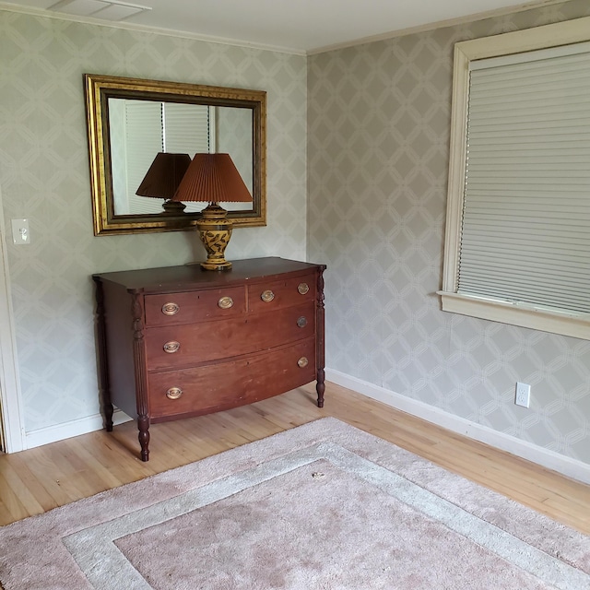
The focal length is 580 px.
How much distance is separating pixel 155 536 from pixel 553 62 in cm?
271

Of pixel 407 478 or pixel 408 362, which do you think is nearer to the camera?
pixel 407 478

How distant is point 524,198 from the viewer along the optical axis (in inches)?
112

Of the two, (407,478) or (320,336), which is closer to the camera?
(407,478)

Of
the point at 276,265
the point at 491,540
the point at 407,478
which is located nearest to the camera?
the point at 491,540

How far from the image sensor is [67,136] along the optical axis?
304cm

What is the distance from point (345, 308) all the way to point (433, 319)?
73 cm

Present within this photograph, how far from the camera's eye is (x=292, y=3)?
107 inches

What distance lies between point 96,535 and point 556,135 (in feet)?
8.72

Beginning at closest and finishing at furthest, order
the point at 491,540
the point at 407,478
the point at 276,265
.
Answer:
the point at 491,540, the point at 407,478, the point at 276,265

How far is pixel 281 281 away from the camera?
3.32 meters

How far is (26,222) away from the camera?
9.70ft

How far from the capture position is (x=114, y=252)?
3.28 m

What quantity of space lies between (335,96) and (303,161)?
0.50 meters

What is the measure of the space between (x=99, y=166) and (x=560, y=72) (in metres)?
2.34

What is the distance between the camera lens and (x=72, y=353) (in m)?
3.21

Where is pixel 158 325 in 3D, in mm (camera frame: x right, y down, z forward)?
(-682, 154, 2891)

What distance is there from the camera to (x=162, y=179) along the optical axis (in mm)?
3350

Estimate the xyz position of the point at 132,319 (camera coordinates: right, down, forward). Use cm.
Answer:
(-80, 12, 287)

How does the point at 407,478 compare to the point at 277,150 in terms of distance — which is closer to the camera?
the point at 407,478

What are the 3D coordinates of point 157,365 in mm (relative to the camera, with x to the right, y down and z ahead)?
(-694, 355, 2922)

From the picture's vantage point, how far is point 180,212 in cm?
346

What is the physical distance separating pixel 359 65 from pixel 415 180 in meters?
0.84
